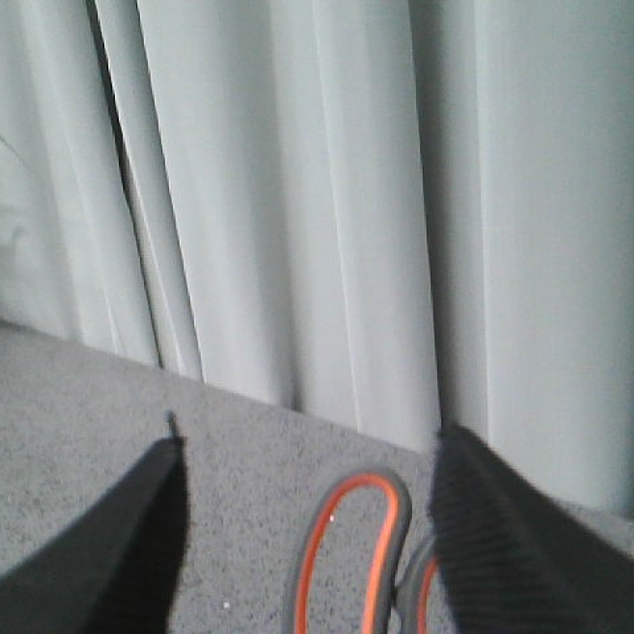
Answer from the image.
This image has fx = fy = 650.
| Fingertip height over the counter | 218 millimetres |
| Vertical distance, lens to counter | 286 millimetres |
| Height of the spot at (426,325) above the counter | 104 millimetres |
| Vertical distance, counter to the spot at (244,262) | 140 millimetres |
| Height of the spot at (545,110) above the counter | 256 millimetres |
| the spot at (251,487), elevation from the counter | 0 millimetres |
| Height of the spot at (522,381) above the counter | 80 millimetres |
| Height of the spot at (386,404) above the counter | 36 millimetres |
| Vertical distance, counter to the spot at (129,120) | 265 millimetres |
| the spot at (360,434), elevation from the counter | 0 millimetres |
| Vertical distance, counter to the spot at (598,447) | 36 millimetres |
